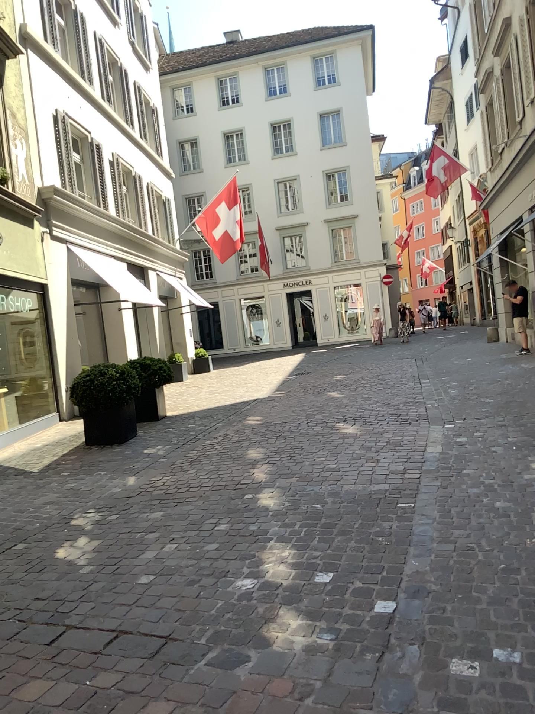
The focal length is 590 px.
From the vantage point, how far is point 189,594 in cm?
288

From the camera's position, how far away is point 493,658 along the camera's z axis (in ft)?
7.00

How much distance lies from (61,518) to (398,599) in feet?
9.35

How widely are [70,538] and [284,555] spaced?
1.62m

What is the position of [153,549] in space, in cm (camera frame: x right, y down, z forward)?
(-70, 117, 355)

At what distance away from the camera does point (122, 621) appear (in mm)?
2689

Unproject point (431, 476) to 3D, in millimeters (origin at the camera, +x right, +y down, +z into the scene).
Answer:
(1211, 904, 4371)

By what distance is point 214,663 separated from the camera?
228 cm

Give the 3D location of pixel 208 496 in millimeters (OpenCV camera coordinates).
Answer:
(-457, 1084, 4516)

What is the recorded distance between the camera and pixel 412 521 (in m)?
3.53

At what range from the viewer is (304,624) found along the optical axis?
2479 millimetres

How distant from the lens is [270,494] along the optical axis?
174 inches

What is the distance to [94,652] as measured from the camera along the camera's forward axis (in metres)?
2.46

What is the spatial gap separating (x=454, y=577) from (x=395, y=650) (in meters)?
0.66

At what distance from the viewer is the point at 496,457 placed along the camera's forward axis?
185 inches
